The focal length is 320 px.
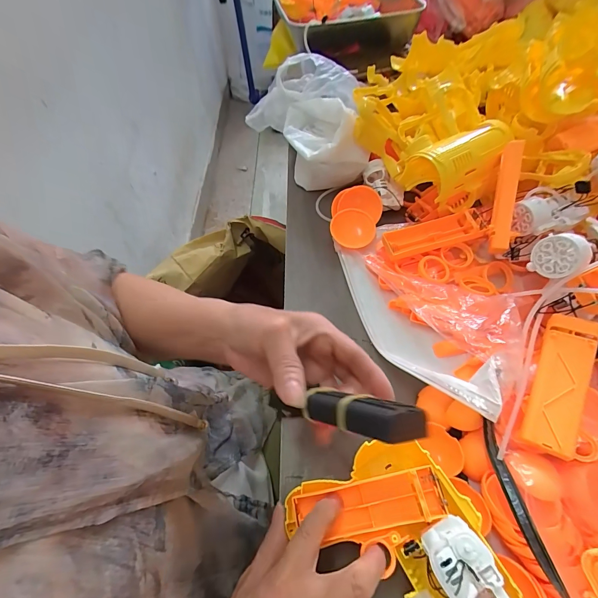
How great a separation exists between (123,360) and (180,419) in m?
0.06

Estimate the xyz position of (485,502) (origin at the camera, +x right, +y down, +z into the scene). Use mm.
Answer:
(141, 154, 242)

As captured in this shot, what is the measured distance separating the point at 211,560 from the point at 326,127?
50.5 centimetres

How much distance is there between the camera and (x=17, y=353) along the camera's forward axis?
15.2 centimetres

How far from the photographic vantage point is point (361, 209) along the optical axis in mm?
403

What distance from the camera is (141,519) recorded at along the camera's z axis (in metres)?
0.18

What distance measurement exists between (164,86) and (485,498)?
0.85 metres

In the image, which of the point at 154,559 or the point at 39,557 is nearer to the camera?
the point at 39,557

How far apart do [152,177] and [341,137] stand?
0.73 m

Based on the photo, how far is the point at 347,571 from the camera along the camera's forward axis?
0.20 m

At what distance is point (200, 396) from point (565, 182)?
40.6 cm

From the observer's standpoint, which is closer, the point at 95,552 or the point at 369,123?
the point at 95,552

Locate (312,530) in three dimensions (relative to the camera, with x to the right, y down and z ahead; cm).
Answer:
(0.9, 16.1, 22.2)

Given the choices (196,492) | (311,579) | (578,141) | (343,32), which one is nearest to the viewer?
(311,579)

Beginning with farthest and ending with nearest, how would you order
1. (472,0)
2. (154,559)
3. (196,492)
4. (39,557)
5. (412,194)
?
(472,0)
(412,194)
(196,492)
(154,559)
(39,557)

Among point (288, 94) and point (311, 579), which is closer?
point (311, 579)

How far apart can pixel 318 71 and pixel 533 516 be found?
0.57 metres

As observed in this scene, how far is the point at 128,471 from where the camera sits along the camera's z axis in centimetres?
17.6

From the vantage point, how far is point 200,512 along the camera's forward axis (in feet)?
0.82

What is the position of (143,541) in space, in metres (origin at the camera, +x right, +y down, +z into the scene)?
(-0.087, 0.135, 0.178)

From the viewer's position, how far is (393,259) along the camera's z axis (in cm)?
36.2

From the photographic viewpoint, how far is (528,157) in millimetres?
364

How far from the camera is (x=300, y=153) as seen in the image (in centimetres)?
43.3
